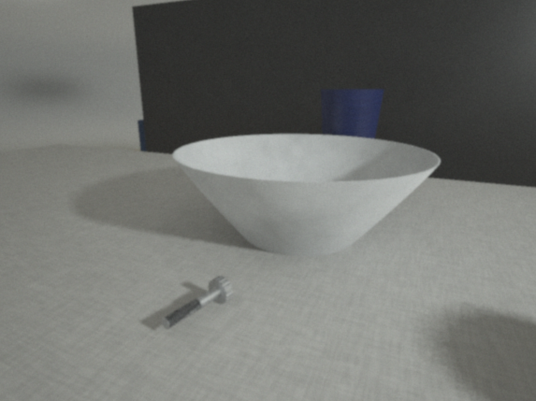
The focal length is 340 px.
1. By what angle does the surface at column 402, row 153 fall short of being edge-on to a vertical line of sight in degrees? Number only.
33
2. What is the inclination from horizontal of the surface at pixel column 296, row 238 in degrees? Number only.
52
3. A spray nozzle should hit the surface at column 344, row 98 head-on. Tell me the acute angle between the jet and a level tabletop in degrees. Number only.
5
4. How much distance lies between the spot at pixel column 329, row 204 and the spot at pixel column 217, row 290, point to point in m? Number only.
0.077
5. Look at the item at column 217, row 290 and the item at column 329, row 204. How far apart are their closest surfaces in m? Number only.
0.042
